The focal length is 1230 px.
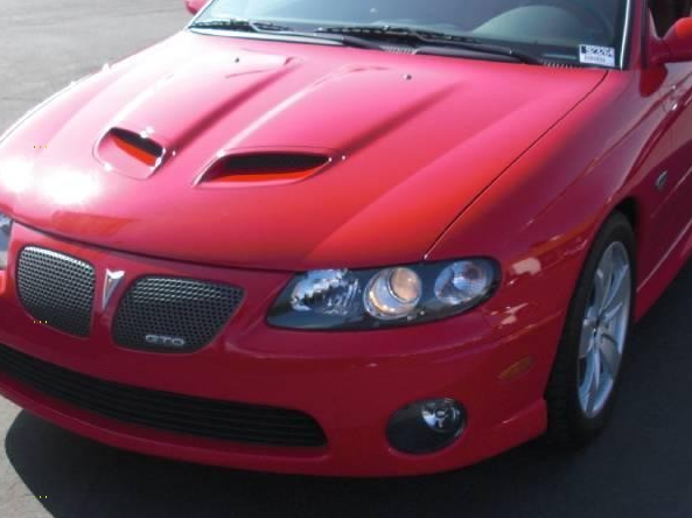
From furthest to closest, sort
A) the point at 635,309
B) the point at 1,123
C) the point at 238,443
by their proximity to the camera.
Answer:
the point at 1,123, the point at 635,309, the point at 238,443

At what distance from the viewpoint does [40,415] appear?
3.55m

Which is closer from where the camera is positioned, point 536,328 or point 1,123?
point 536,328

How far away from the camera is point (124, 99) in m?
4.08

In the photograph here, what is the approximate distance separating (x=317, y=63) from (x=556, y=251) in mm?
1281

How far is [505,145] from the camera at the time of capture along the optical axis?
141 inches

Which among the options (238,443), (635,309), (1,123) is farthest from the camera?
(1,123)

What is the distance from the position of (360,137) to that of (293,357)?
841 mm

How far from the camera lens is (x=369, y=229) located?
323 cm

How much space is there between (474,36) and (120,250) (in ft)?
5.66

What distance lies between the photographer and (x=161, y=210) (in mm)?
3340

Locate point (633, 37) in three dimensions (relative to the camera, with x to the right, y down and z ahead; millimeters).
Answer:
(1018, -783, 4293)

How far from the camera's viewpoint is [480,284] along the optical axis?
3.21 m

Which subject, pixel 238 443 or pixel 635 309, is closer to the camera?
pixel 238 443

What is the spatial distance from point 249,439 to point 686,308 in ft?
7.79

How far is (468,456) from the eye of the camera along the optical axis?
3304 millimetres

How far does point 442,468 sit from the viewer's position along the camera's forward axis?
328cm

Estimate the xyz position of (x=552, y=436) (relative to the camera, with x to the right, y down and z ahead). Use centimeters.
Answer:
(61, 53, 366)

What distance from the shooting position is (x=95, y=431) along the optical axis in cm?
340

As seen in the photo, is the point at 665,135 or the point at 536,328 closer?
the point at 536,328

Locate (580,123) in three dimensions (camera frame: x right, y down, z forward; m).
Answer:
(0.72, -0.42, 3.76)

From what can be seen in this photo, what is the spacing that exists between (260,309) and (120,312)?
387 mm

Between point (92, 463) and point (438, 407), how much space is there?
3.83ft
